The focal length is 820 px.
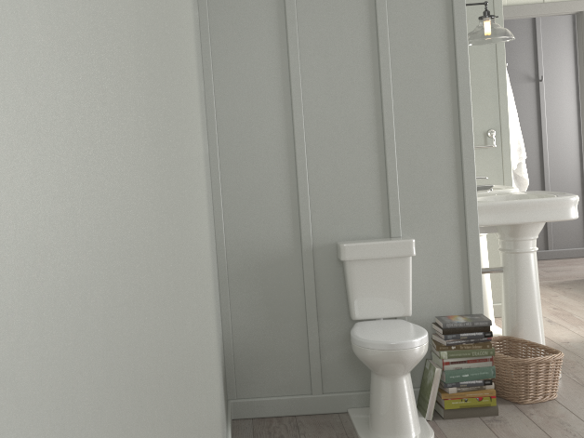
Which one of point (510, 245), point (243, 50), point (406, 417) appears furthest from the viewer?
point (510, 245)

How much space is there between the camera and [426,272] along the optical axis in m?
3.80

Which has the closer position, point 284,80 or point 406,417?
point 406,417

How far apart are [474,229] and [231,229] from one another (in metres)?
1.09

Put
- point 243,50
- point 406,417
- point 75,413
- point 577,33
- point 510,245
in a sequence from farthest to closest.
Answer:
point 577,33
point 510,245
point 243,50
point 406,417
point 75,413

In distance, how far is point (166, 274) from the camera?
1182 millimetres

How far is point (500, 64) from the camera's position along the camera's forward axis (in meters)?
5.52

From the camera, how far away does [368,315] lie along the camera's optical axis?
12.1 feet

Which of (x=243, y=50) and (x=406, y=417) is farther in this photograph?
(x=243, y=50)

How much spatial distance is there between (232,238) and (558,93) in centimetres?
519

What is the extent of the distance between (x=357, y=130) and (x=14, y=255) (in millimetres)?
3390

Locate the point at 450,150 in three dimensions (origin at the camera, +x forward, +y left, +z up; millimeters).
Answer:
(3758, -703, 309)

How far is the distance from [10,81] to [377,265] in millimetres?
3313

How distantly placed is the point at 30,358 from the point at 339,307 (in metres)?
3.41

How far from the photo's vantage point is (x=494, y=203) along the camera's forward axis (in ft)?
13.0

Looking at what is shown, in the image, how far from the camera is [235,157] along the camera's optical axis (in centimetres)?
369

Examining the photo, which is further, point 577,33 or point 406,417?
point 577,33

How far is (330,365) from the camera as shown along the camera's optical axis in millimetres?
3797

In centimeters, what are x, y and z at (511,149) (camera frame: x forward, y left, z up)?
(561, -145, 46)

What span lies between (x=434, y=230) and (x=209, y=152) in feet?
3.51

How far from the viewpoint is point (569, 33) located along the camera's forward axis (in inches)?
311

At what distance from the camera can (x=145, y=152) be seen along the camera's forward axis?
1006mm

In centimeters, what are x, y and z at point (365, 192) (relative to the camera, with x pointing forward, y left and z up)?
(375, -33, 12)
